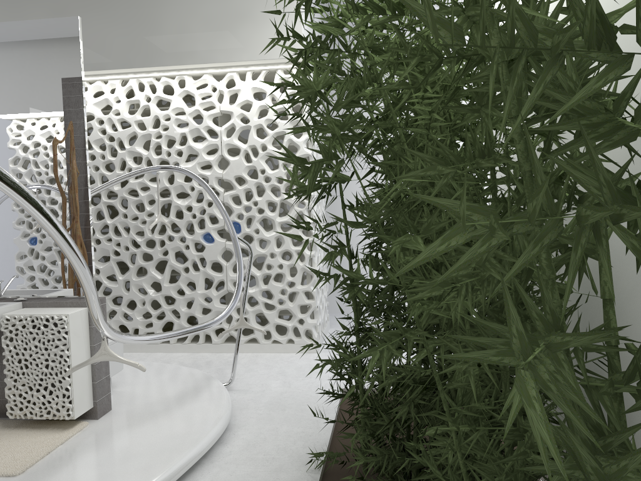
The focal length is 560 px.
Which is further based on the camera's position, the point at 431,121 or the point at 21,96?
the point at 21,96

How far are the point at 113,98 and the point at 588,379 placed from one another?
6.28 meters

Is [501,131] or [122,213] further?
[122,213]

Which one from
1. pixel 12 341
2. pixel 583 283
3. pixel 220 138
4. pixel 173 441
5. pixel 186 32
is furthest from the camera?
pixel 220 138

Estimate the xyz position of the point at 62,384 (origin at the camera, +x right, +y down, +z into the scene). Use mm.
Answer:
(-1705, 949, 3665)

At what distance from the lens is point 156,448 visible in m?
3.43

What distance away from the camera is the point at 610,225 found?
2.57 feet

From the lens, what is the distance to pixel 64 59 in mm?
3933

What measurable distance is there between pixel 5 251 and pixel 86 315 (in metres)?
0.84

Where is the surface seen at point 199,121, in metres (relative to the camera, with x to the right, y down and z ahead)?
(-1.84, -1.82, 8.46)

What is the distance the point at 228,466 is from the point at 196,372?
5.36 ft

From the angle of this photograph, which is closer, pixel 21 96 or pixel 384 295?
pixel 384 295

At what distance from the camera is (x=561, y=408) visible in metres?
0.62

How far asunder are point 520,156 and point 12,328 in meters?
3.73

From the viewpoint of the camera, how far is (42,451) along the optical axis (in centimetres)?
341

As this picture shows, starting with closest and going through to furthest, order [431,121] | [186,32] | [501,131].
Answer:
[501,131]
[431,121]
[186,32]

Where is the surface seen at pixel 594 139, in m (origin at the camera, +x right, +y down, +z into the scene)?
(0.39, -0.14, 0.78)

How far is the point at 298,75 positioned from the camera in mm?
2677

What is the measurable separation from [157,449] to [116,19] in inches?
174

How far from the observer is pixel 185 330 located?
3.82m

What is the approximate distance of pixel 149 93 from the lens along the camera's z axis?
6189 millimetres

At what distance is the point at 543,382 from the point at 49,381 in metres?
3.74

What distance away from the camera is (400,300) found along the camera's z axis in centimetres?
350
